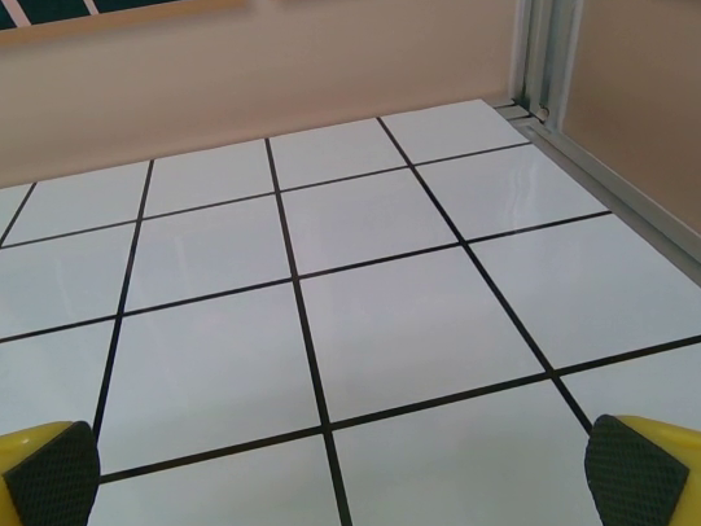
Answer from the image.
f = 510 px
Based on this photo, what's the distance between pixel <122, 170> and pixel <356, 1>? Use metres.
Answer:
~0.244 m.
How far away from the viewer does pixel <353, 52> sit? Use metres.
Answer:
~0.450 m.
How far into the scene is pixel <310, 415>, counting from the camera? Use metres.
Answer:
~0.220 m.
